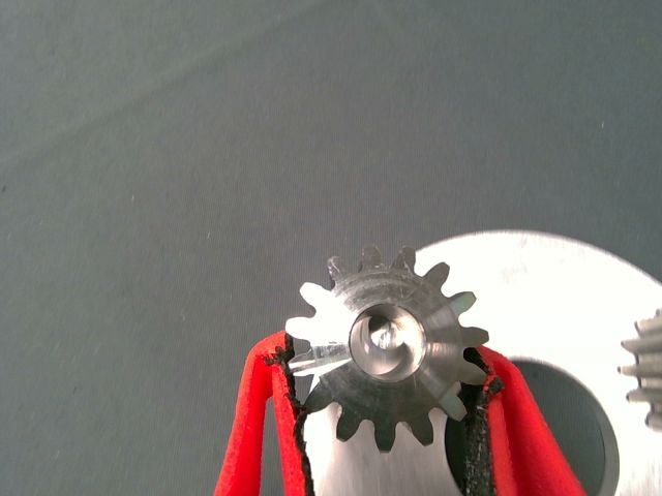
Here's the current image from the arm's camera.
What distance is the spot at pixel 309,101 from the camera at? Use cm. No need to be exact.
~17 centimetres.
Find the depth of the gear at pixel 386,343. Use cm. No need to be exact.
~8 centimetres.
Depth estimate for the spot at pixel 189,312, please. Use cm. No need to be exact.
~14 centimetres.
